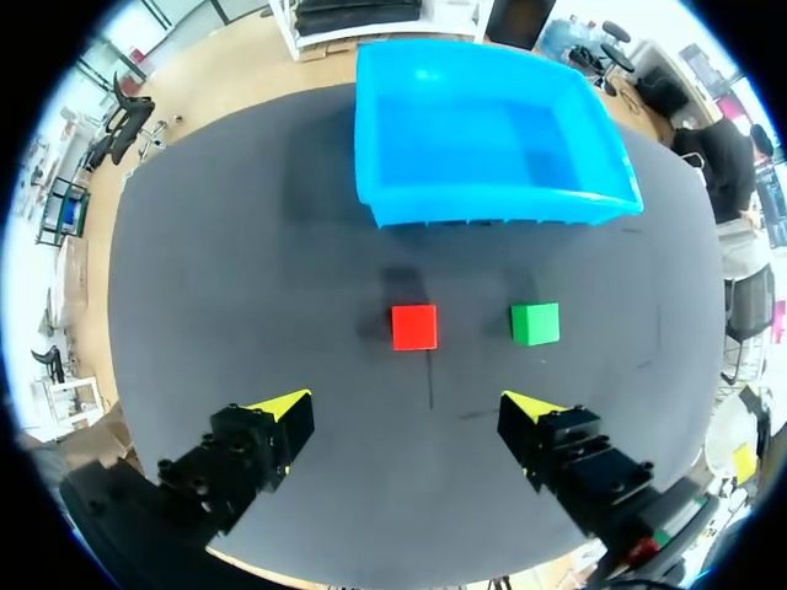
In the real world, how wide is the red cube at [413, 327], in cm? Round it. Close to 3 cm.
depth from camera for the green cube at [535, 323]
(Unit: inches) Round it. It's roughly 7 in from the lens.
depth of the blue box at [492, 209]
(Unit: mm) 170 mm, roughly.
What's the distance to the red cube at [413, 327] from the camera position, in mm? I'd say 171 mm.
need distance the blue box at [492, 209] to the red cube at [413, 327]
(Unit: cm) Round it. I'd say 10 cm.
